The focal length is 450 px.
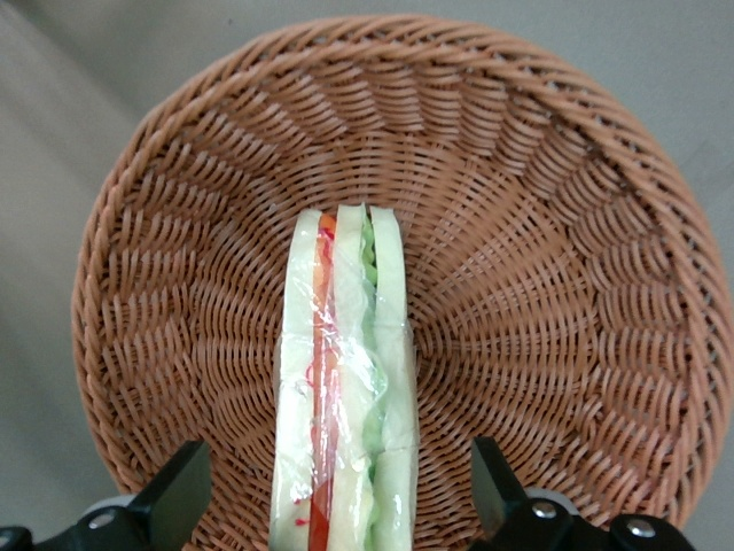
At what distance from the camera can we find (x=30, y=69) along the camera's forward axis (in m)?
0.249

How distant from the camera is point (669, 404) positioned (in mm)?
183

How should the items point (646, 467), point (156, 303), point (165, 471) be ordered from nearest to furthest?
point (165, 471) < point (646, 467) < point (156, 303)

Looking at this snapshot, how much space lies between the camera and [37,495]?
0.302 metres

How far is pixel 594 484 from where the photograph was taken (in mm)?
207

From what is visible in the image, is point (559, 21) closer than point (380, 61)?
No

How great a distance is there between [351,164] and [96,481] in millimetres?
267

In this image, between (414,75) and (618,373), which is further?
(618,373)

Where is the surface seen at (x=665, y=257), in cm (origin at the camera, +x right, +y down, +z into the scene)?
(11.4, -0.9, 17.0)

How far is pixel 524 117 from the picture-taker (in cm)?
17.5

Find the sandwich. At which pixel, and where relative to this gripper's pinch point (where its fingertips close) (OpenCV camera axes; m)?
(345,380), offset (0.004, -0.018, -0.007)

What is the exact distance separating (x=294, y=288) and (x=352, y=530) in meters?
0.088

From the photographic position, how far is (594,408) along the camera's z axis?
214 mm

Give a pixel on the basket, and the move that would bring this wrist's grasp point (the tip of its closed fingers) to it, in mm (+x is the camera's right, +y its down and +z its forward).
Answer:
[551,254], offset (99, -66, 49)

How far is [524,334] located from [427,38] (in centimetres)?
14.1

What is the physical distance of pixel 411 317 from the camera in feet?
0.770

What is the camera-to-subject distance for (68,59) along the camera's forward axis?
24.5cm

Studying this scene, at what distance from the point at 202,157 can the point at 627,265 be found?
193mm

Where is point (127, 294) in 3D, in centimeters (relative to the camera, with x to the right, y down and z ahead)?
(-12.2, 0.6, 22.2)
